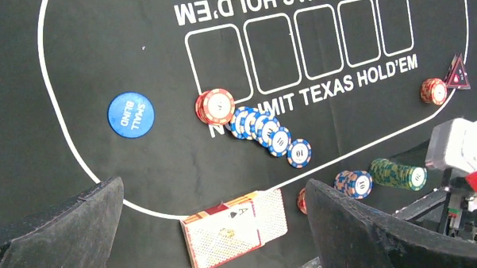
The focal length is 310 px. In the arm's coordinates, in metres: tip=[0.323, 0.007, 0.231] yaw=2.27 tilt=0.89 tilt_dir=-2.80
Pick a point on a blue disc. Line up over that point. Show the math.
Blue disc: pixel (130, 110)
Where the gripper would land: (136, 153)
Offset right in the picture ~ -0.007 m
Offset up in the picture ~ 0.045 m
Picture right, in the arm's axes = (cos(yaw), sin(yaw)) = (cos(2.27), sin(2.27)) = (-0.644, 0.765)
Picture up, in the arm's axes = (-sin(yaw), cos(yaw)) = (-0.765, -0.644)
Move = offset right * picture right + offset up * picture up = -0.007 * (-0.644, 0.765) + 0.045 * (-0.765, -0.644) = (-0.030, -0.034) m
Goal = tip + move = (0.323, 0.007) + (-0.030, -0.034) = (0.293, -0.027) m
Length of the move = sqrt((-0.030)**2 + (-0.034)**2) = 0.045 m
Lined up before moving (within 0.02 m)? 0.045 >= 0.02, so no
